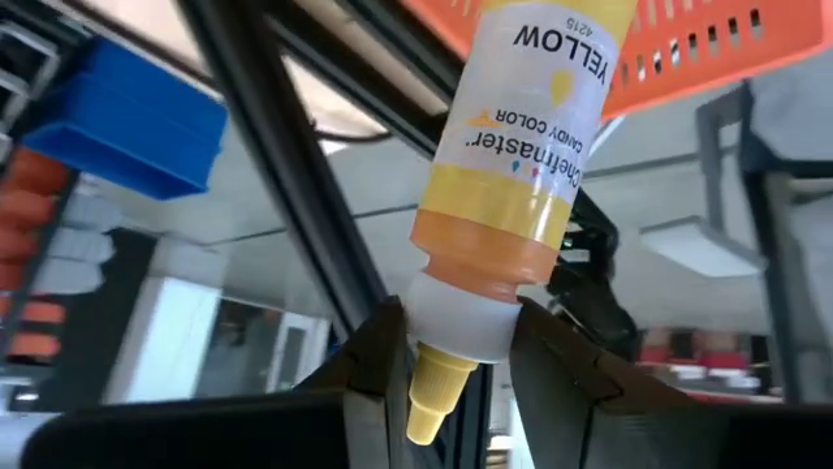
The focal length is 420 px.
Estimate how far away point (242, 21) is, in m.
0.153
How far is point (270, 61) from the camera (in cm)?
16.0
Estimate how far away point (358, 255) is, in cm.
17.8
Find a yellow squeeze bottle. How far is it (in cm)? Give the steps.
Location: (496, 206)
Edge pixels: (426, 189), (562, 233)
Size in pixels = sqrt((562 - 426)^2 + (233 - 189)^2) = 143 px
Physical size: about 3.6 cm
Depth = focal length * physical size / size in pixels = 420 * 3.6 / 143 = 10.6 cm
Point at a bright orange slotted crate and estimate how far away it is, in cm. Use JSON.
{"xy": [700, 43], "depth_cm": 18.4}
